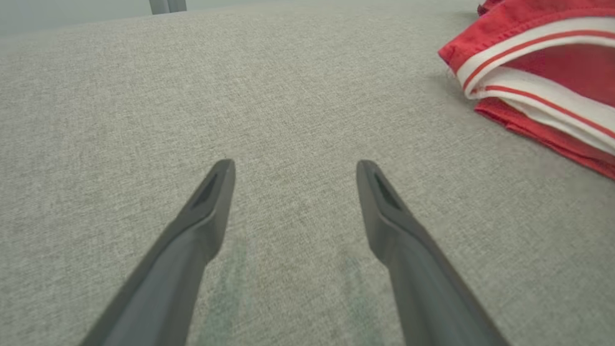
The distance separating point (290, 292) and the garment near (585, 63) is roughly 0.211 m.
The range from the camera to the garment near (585, 63) is 0.179 m.
The z-distance from the camera to point (112, 97) is 0.173 m.
